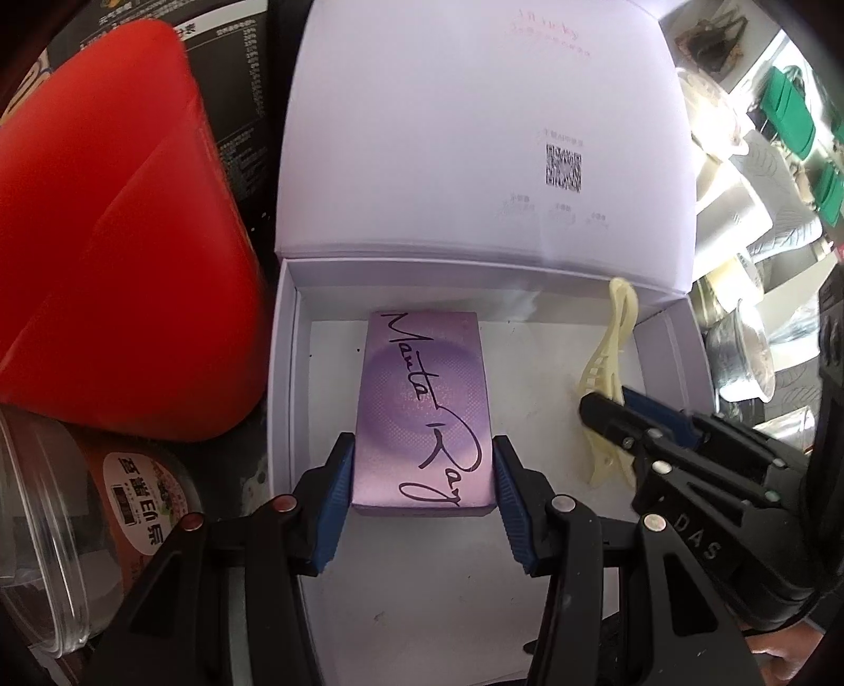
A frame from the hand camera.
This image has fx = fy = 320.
Give your best guess for how wide the lilac box is.
[A] 7.5 cm [B] 3.3 cm [C] 5.0 cm

C

